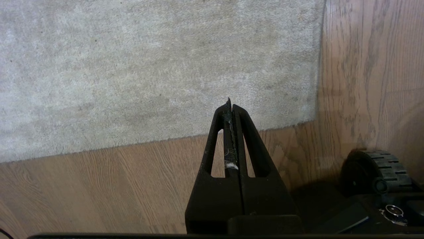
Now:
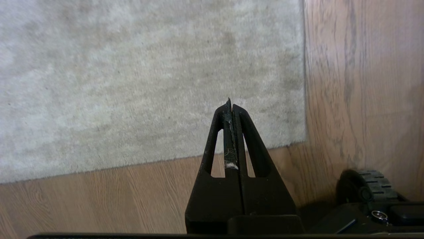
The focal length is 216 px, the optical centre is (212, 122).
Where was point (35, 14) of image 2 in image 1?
out of view
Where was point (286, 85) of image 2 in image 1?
[298, 57]
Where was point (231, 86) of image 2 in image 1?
[232, 58]
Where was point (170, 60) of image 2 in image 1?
[157, 25]
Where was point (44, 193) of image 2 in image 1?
[32, 174]
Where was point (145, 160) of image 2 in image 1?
[137, 141]
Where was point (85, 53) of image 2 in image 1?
[51, 16]
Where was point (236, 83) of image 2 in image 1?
[238, 53]
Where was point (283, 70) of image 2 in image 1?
[295, 37]
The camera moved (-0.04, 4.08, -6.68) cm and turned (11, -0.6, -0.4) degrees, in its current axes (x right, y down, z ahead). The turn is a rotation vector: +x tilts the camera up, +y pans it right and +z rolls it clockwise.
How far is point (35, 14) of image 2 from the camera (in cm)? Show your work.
Match in image 1: out of view, so can't triangulate
Depth: about 48.7 cm
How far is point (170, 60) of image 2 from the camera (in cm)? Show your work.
Match in image 1: (157, 25)
Lens distortion: small
Corrected for the turn = (157, 25) rotated by (-11, 0.6, 0.4) degrees = (163, 71)
Parallax in y = 71 - 60 = 11 px
Pixels from centre = 71 - 122 = -51 px
Depth = (focal length * move down - pixels from centre * move ahead) / parallax = (216 * 4.08 - (-51) * (-6.68)) / 11 = (881.28 - 340.68) / 11 = 540.6 / 11 = 49.1 cm
